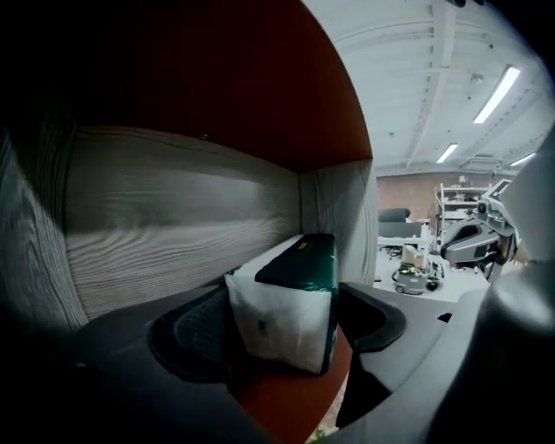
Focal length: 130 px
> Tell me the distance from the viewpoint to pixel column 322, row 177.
22.5 cm
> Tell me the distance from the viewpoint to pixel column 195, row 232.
11.3 cm
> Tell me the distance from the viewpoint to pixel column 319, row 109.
8.6 cm
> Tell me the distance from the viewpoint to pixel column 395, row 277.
161.3 cm
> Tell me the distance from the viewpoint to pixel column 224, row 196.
13.7 cm
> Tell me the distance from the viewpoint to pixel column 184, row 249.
10.4 cm
